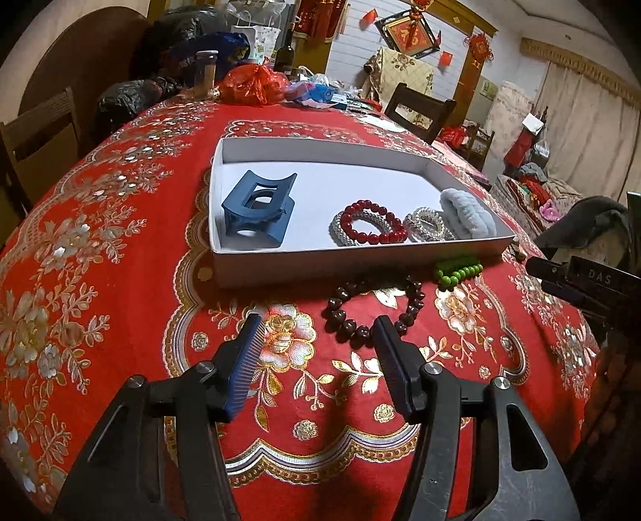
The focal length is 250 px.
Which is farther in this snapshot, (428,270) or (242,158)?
(242,158)

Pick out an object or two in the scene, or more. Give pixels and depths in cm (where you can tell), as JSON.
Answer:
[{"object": "white tray", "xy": [361, 263], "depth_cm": 17.3}, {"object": "dark bead bracelet", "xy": [375, 307]}]

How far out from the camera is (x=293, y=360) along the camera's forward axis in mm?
133

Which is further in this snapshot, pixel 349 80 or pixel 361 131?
pixel 349 80

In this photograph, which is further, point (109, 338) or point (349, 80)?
point (349, 80)

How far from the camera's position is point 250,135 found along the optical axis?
15.07 inches

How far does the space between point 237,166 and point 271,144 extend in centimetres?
5.4

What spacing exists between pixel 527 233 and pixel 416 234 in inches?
101.58

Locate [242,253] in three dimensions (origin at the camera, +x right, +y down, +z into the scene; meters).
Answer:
(-0.042, -0.005, 0.137)

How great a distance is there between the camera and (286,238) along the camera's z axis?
0.201 metres

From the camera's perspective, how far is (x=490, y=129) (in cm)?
245.7

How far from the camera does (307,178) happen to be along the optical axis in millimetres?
282

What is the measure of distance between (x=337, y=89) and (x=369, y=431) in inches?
44.54

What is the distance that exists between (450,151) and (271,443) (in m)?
2.811

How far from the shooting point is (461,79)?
7.177ft

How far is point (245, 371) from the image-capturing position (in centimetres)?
8.7

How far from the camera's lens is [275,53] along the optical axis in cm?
71.3

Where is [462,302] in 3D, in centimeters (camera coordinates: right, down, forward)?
(12.9, 3.4, 19.0)
